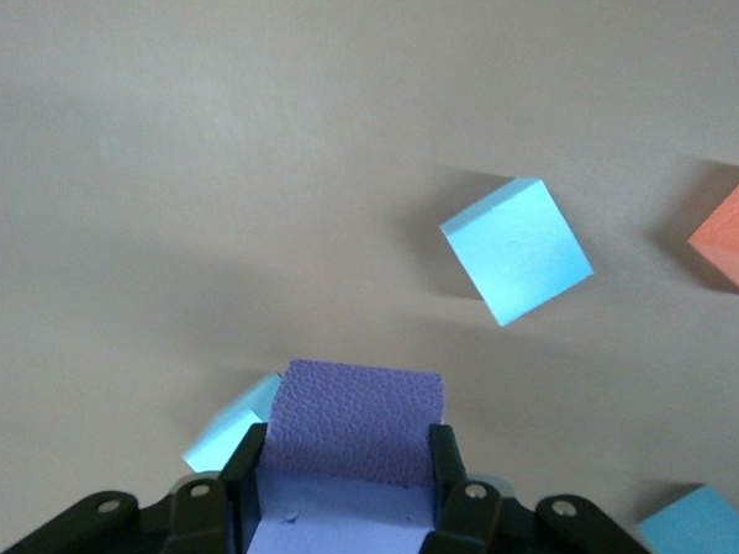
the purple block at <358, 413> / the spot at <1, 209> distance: 32.7 centimeters
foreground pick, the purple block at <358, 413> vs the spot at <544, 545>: the spot at <544, 545>
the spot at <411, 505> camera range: 13.4 centimeters
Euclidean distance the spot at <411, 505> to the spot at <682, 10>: 32.7 centimeters
